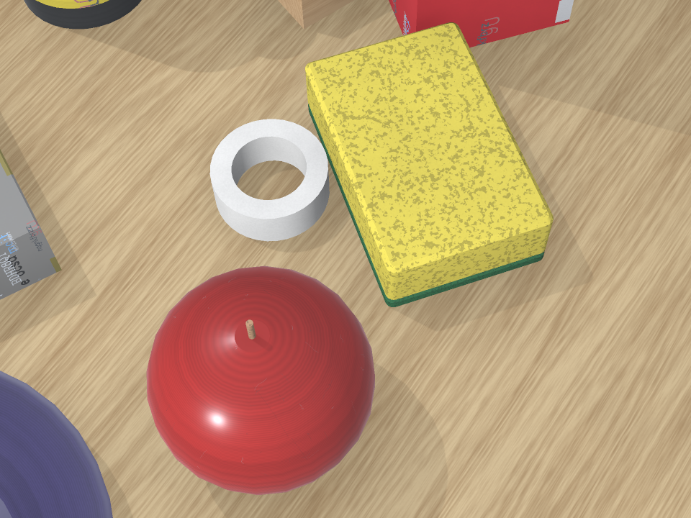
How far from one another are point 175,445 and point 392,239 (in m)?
0.12

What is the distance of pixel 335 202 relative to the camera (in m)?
0.51

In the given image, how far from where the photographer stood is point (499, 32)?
0.55 m

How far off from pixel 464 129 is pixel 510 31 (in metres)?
0.08

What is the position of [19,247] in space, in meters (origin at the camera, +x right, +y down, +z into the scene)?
(-0.130, -0.005, 0.469)

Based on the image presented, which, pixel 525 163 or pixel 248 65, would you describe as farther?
pixel 248 65

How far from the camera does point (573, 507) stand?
1.465ft

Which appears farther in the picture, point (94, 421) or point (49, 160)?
point (49, 160)

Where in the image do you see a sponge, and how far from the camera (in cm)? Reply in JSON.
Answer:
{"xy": [426, 164], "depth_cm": 48.1}

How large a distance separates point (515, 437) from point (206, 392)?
0.13 m

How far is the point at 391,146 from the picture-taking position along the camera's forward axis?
0.48 metres

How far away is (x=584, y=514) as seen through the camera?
1.461 ft

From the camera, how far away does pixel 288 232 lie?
500mm

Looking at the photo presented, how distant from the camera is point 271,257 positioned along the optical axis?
0.50 metres

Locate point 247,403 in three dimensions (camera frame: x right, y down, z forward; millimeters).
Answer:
(-33, 48, 392)

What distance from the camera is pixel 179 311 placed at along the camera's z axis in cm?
41.6

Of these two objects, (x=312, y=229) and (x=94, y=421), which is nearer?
(x=94, y=421)
